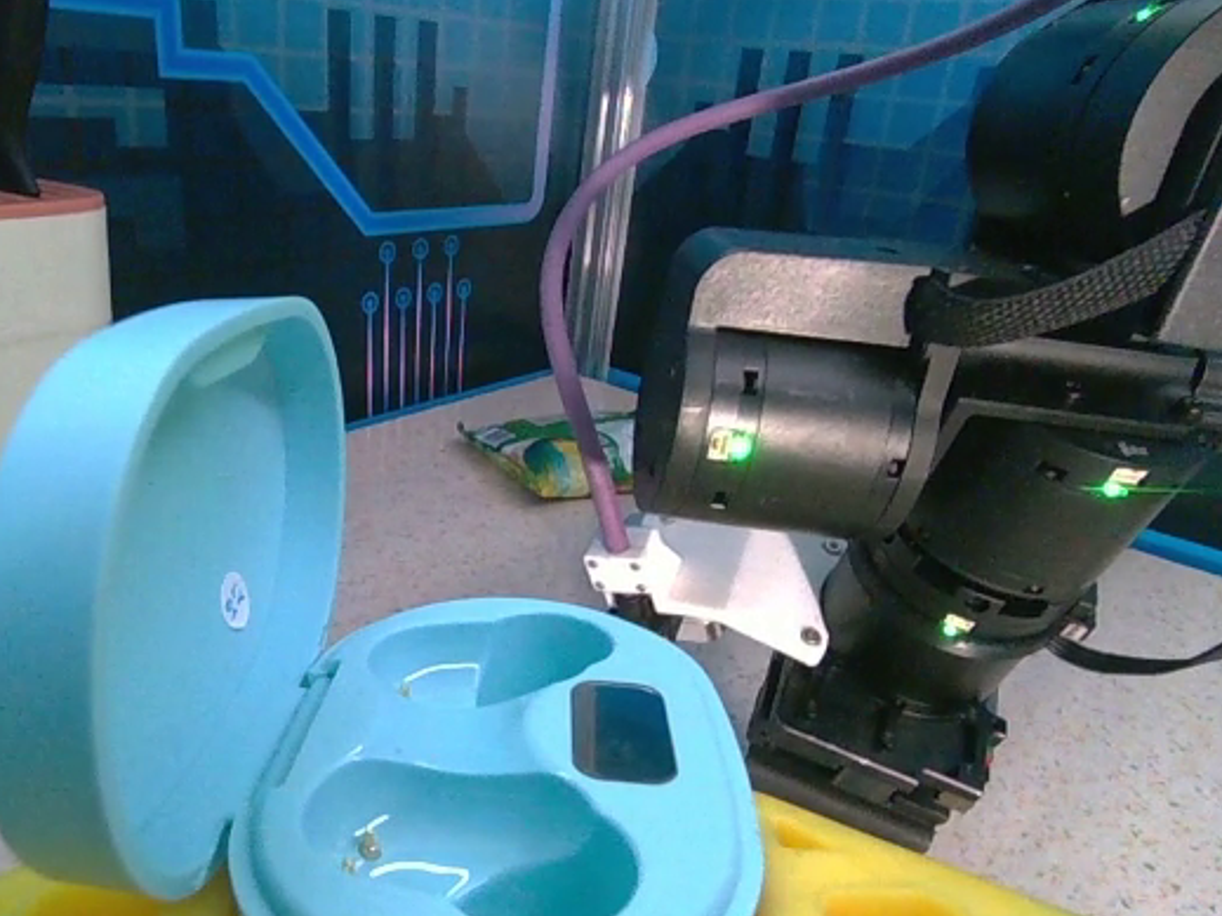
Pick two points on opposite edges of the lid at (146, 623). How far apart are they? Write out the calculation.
Actual span ≈ 3.9 cm
Edge pixels: (106, 884), (196, 302)
Span in the image = √((196 - 106)² + (884 - 302)²) = 589 px
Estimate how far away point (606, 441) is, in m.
0.639
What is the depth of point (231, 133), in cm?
60.3
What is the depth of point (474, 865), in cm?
7.1
